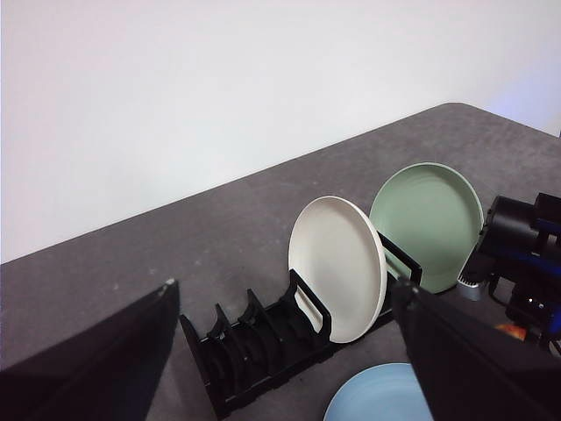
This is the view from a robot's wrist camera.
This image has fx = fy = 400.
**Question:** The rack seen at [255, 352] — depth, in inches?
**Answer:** 21.6 inches

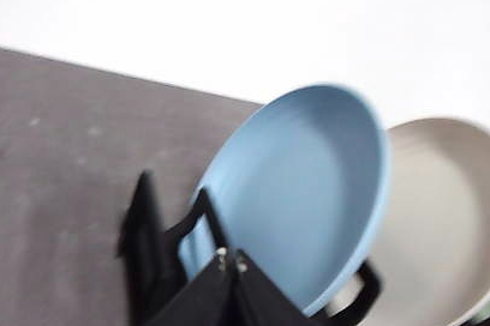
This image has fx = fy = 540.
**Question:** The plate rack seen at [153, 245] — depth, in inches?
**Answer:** 14.3 inches

